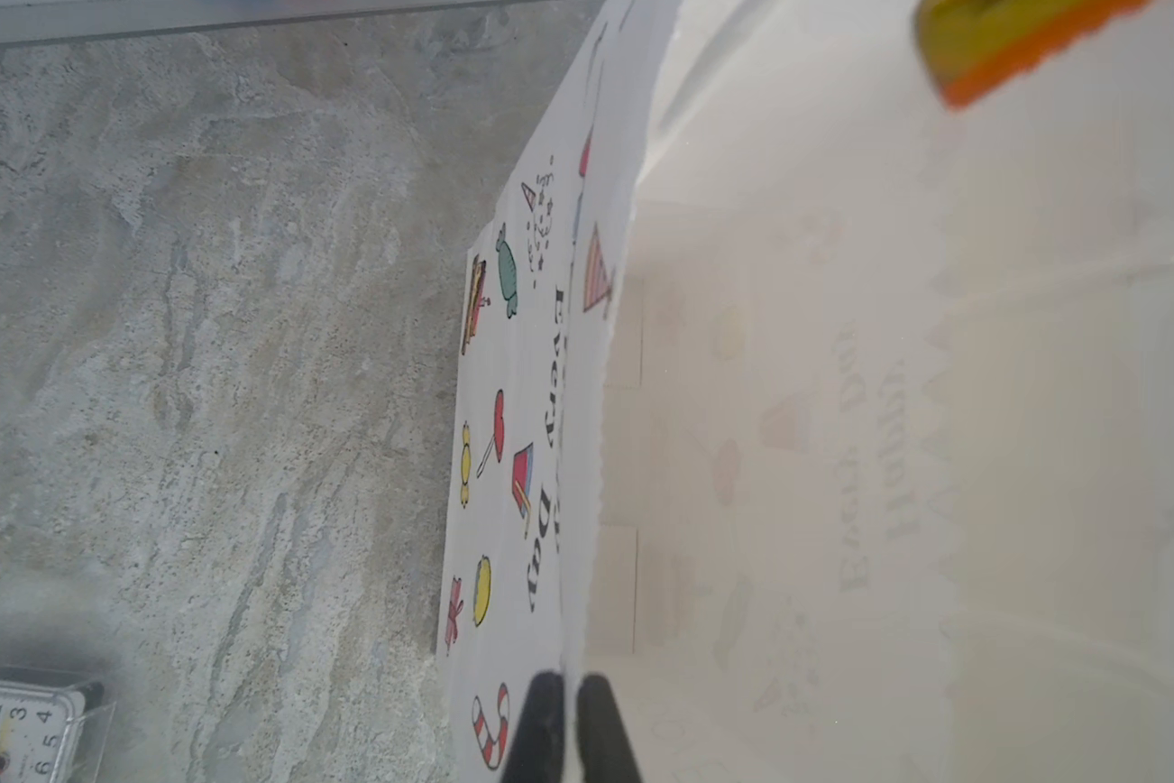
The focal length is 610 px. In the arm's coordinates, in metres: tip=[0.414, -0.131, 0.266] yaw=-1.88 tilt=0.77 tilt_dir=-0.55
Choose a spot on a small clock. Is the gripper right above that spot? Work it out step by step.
Small clock: at (12, 729)
Where the gripper would land: (466, 588)
Offset right in the image ≈ -0.187 m
Offset up in the image ≈ -0.047 m
Image right, in the arm's axes = (cos(yaw), sin(yaw)) = (cos(-1.88), sin(-1.88)) = (-0.304, -0.953)
Image up, in the arm's axes = (-sin(yaw), cos(yaw)) = (0.953, -0.304)
Move = offset right × image right + offset up × image up = -0.187 × (-0.304, -0.953) + (-0.047) × (0.953, -0.304) = (0.012, 0.192) m
New position = tip + move = (0.414, -0.131) + (0.012, 0.192) = (0.426, 0.061) m
Length of the move = √(0.012² + 0.192²) = 0.192 m
Lined up (within 0.02 m)? 0.192 ≥ 0.02, so no
